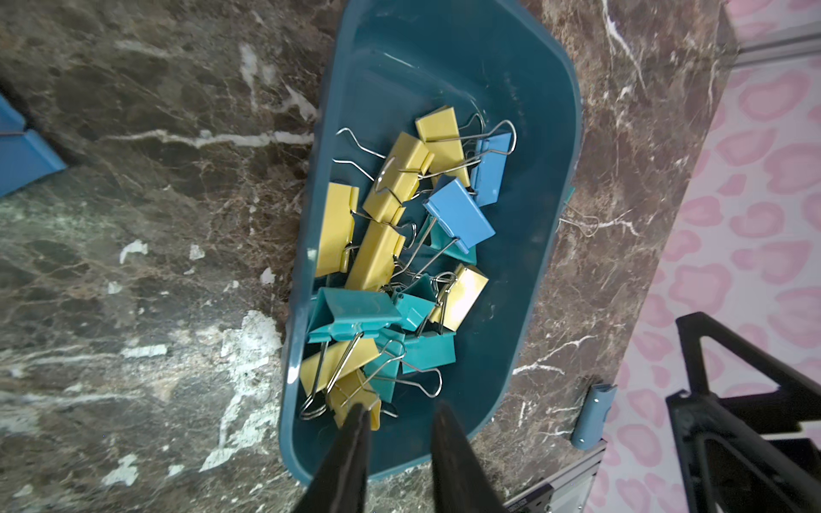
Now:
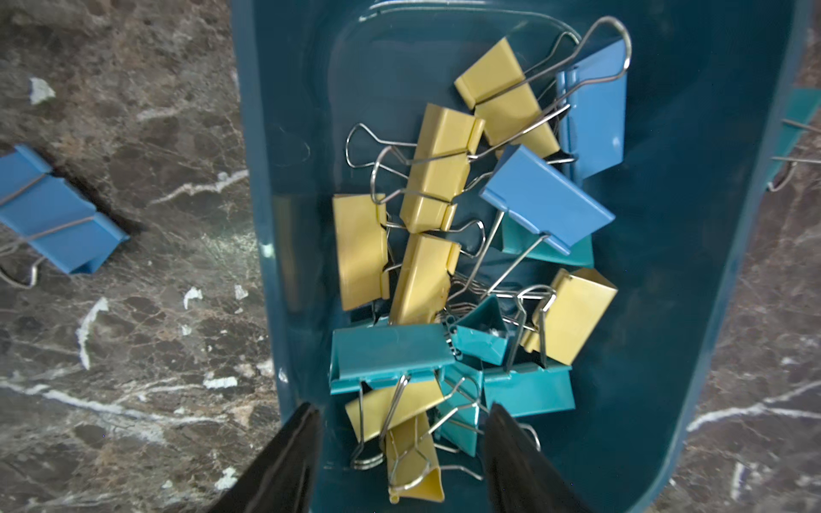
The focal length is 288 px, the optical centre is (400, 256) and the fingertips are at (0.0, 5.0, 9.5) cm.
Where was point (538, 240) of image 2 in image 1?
[452, 242]
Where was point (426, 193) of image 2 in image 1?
[394, 194]
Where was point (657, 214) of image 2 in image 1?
[510, 235]
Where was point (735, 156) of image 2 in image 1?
[545, 212]
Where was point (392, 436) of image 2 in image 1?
[338, 386]
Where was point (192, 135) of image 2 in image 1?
[181, 85]
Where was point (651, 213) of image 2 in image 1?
[505, 235]
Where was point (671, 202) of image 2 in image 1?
[517, 229]
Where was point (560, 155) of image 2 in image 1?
[470, 189]
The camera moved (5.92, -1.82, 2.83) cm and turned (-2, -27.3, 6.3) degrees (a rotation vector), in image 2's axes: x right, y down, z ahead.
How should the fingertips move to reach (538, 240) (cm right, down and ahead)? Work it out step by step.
Same point in image 1: (452, 242)
Lens distortion: small
Without the rotation = (452, 242) rotated by (2, 27.3, -6.3) degrees = (618, 211)
Parallax in x = 618 − 538 = 80 px
Pixels from centre = 618 − 400 = 218 px
Depth = (focal length × move right − pixels from centre × move ahead) / parallax = (288 × 5.92 − 218 × 2.83) / 80 = (1704.96 − 616.94) / 80 = 1088.02 / 80 = 13.6 cm
Right of the camera = (x − centre x) × depth / focal length = (538 − 400) × 13.6 / 288 = 6.5 cm
Down from the camera = (y − centre y) × depth / focal length = (240 − 256) × 13.6 / 288 = -0.8 cm
Offset = (right, down, depth) − fingertips = (6.5, -0.8, 13.6) − (0.0, 5.0, 9.5) = (6.5, -5.8, 4.1) cm
If I closed now, would that point be between the fingertips? no
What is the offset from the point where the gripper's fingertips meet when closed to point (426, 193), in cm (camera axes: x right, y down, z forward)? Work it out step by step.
Same point in image 1: (394, 194)
Lens distortion: small
Without the rotation = (394, 194) rotated by (2, 27.3, -6.3) degrees = (533, 169)
Parallax in x = 533 − 426 = 107 px
Pixels from centre = 533 − 400 = 133 px
Depth = (focal length × move right − pixels from centre × move ahead) / parallax = (288 × 5.92 − 133 × 2.83) / 107 = (1704.96 − 376.39) / 107 = 1328.57 / 107 = 12.4 cm
Right of the camera ≈ 1.1 cm
Down from the camera ≈ -2.5 cm
Offset = (right, down, depth) − fingertips = (1.1, -2.5, 12.4) − (0.0, 5.0, 9.5) = (1.1, -7.5, 2.9) cm
If I closed now, would that point be between the fingertips? no
